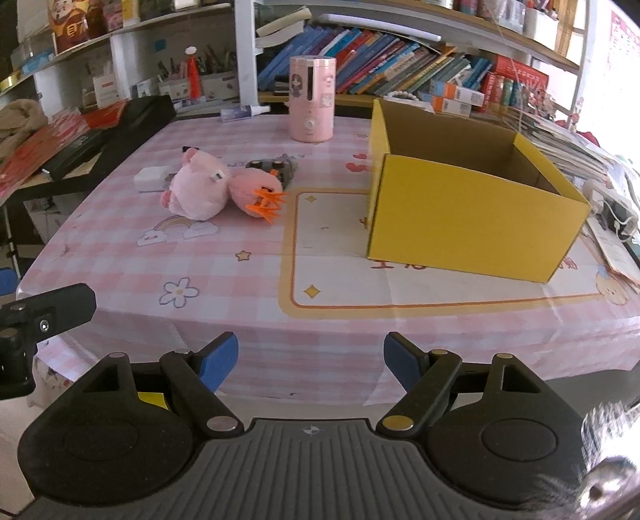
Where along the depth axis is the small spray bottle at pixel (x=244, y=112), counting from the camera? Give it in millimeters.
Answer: 621 mm
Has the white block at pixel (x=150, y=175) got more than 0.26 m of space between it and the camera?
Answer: yes
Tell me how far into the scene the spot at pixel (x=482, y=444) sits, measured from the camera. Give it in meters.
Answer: 0.045 m
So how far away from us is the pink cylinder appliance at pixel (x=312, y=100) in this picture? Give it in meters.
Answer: 0.463 m
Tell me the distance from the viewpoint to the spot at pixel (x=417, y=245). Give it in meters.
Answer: 0.281 m
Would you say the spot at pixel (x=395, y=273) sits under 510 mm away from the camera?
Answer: yes
